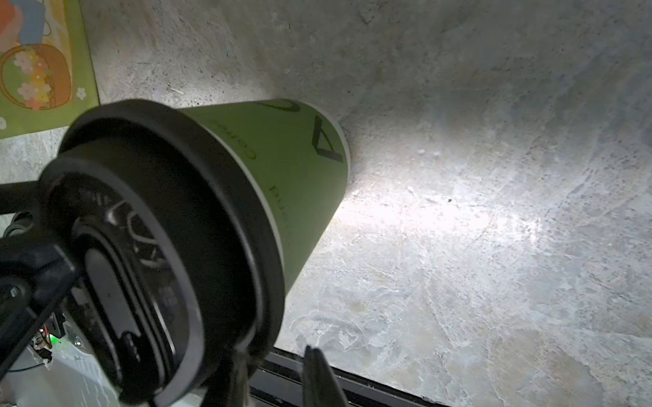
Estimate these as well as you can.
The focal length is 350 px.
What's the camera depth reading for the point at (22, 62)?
About 19 cm
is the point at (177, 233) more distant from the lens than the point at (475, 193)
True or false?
False
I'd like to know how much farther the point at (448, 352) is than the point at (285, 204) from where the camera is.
About 10 cm
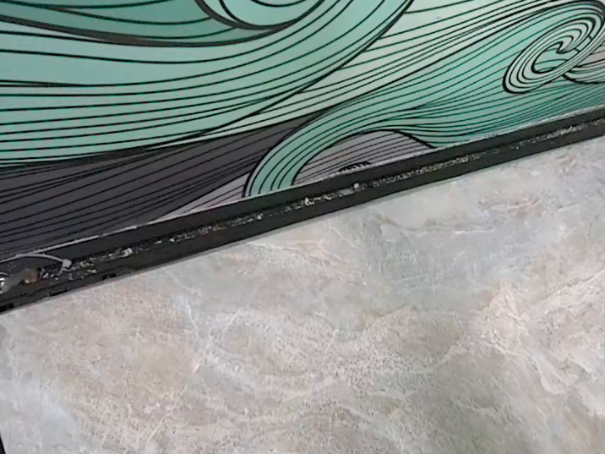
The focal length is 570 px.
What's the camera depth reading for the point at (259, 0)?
About 31 cm
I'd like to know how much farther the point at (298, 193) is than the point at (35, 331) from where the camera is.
About 14 cm
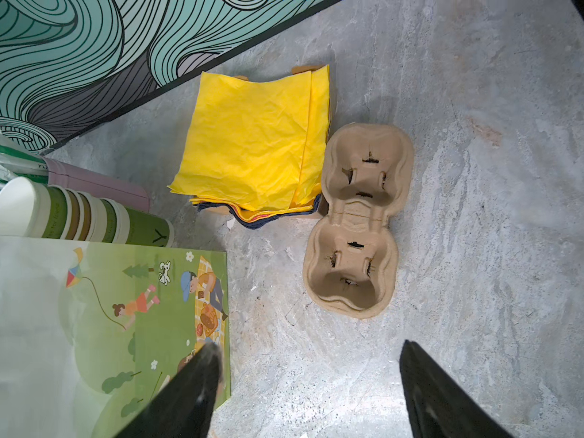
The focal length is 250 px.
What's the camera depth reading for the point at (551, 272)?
About 28 cm
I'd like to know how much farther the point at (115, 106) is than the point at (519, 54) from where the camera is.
About 28 cm
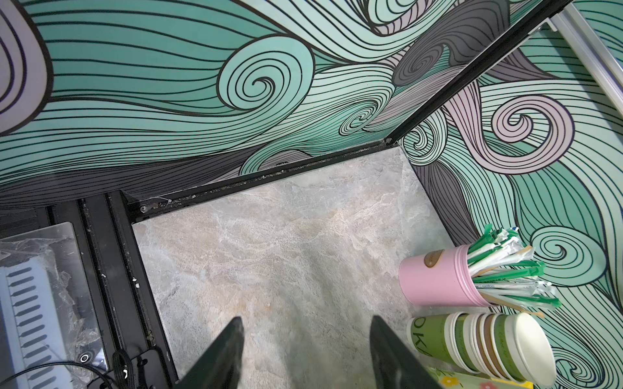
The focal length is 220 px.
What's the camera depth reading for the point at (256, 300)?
About 36 cm
